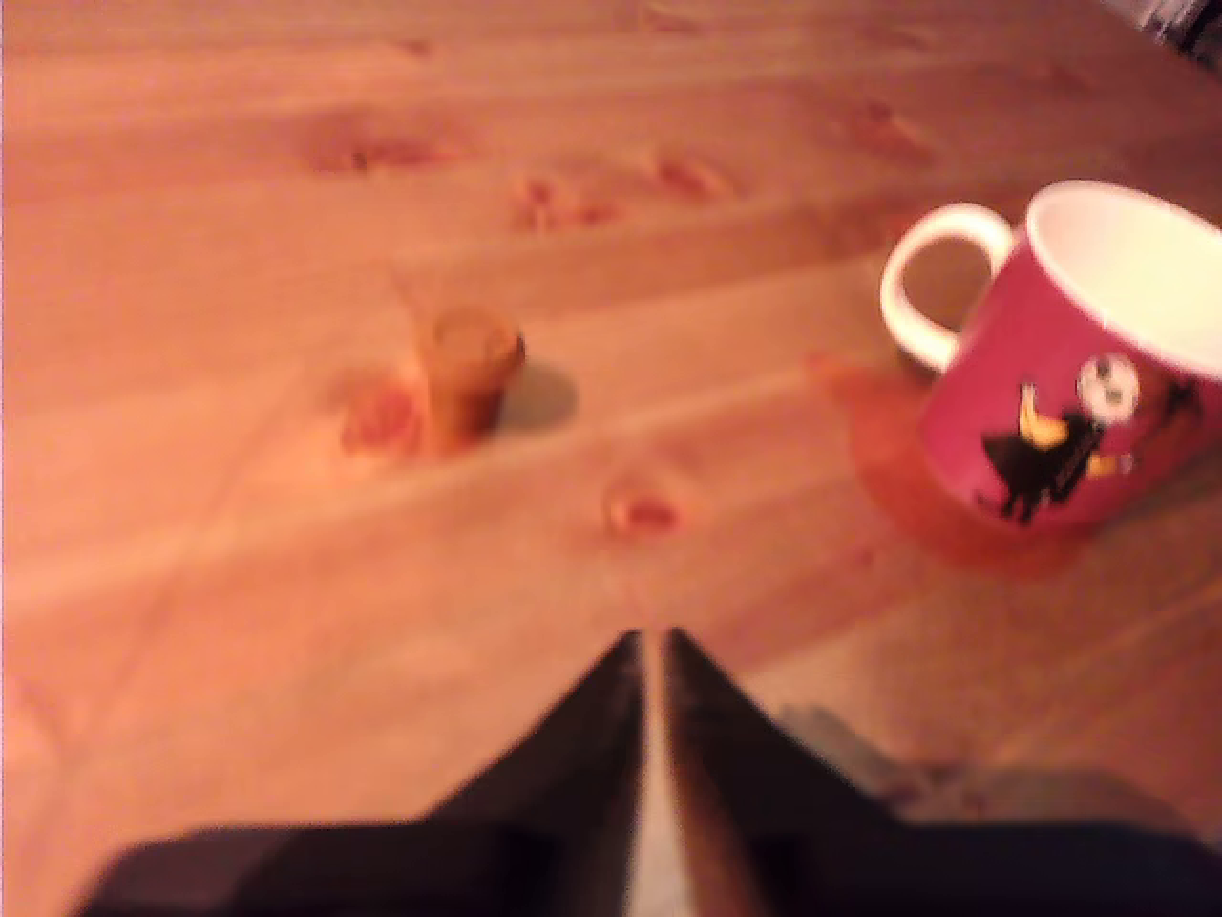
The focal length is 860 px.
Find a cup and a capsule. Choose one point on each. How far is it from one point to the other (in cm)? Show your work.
Cup: pixel (1070, 362), depth ≈ 23.3 cm
Capsule: pixel (468, 373), depth ≈ 23.4 cm
Offset in the image plane ≈ 16.2 cm
Depth offset = 23.4 - 23.3 = 0.1 cm
Distance = √(offset in the image plane² + depth offset²) = √(16.2² + 0.1²) = 16.2 cm
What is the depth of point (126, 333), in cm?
25.3
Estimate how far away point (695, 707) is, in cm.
10.0
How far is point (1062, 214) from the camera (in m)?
0.262
